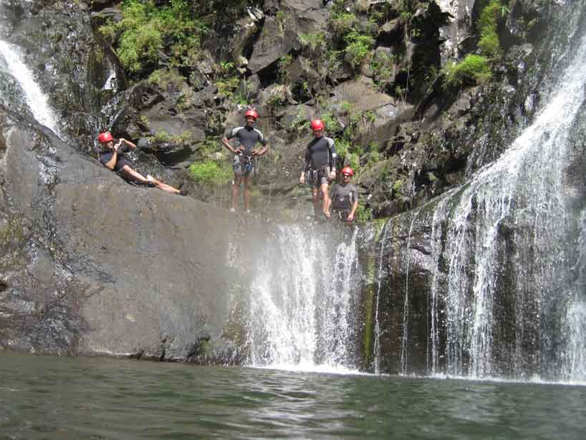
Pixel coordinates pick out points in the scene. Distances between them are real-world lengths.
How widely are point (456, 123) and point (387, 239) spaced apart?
572cm

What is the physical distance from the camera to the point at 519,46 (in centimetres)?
1504

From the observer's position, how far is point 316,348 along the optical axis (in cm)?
1012

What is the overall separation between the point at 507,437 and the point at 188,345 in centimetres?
581

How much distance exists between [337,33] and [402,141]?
5472 millimetres

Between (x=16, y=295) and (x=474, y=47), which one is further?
(x=474, y=47)

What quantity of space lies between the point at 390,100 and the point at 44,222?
12520mm

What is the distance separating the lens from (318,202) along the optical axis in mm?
12082

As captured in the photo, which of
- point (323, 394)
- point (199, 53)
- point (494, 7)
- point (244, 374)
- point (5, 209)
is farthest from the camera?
point (199, 53)

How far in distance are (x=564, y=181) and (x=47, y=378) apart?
321 inches

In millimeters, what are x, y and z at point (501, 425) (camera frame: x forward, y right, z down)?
(4451, 1515, 1494)

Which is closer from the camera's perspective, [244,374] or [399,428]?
[399,428]

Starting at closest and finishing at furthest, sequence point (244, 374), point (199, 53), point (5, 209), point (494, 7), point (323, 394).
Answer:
point (323, 394) < point (244, 374) < point (5, 209) < point (494, 7) < point (199, 53)

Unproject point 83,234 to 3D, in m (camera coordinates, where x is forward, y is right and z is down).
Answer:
(9.32, -3.21, 0.22)

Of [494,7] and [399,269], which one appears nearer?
[399,269]

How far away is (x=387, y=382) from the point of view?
7562mm

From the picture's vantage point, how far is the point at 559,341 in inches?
357

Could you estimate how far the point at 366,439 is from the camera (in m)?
3.80

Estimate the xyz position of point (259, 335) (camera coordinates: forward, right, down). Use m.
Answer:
(9.90, -0.54, 1.87)

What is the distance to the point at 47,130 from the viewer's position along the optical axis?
34.8 ft

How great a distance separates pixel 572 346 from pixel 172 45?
16.0m

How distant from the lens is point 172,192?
420 inches

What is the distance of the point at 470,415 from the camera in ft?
16.0
